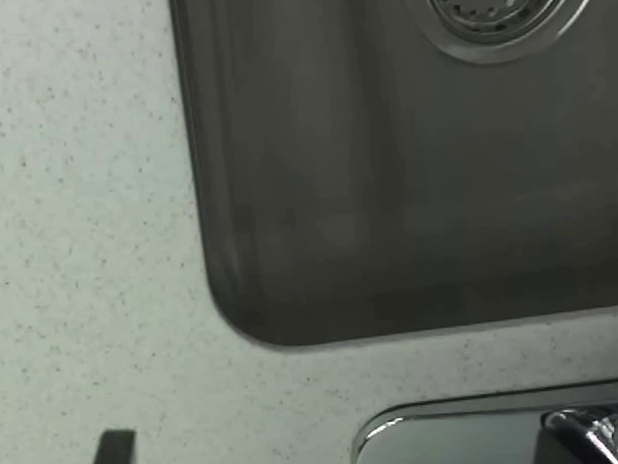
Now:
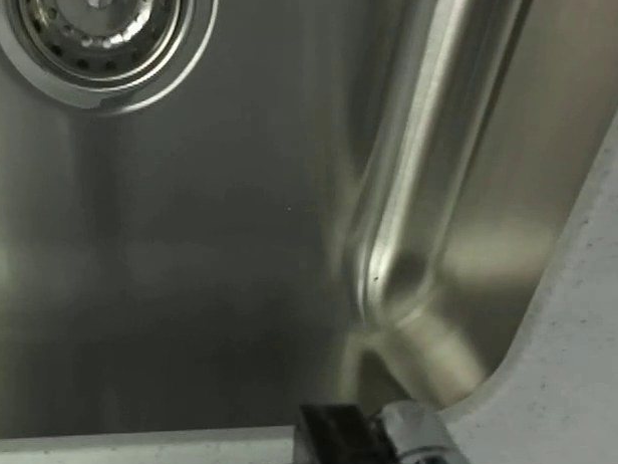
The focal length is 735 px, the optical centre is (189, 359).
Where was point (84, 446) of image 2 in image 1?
[584, 314]
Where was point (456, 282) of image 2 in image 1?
out of view
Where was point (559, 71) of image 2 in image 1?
out of view
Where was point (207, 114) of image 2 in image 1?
[599, 51]
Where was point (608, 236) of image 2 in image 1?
out of view
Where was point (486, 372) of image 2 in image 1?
out of view
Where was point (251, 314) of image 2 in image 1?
out of view
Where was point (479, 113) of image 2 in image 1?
out of view
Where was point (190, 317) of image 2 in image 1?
[597, 257]
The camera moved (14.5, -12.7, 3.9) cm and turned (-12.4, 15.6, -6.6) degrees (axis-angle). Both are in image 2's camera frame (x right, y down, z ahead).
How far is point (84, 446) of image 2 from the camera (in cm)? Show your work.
Same point in image 1: (584, 314)
Lens distortion: small
With the camera's turn undone = (584, 314) rotated by (12.4, -15.6, 6.6) degrees = (372, 194)
Disparity in x = 372 - 84 = 288 px
Pixels from centre = 372 - 189 = 183 px
Depth = (focal length · move right - pixels from centre · move ahead) / disparity = (735 · 14.5 - 183 · 3.9) / 288 = (10657.5 - 713.7) / 288 = 9943.8 / 288 = 34.5 cm
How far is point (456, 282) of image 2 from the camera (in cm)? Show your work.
Same point in image 1: out of view, so can't triangulate
Depth by eye ≈ 43.3 cm
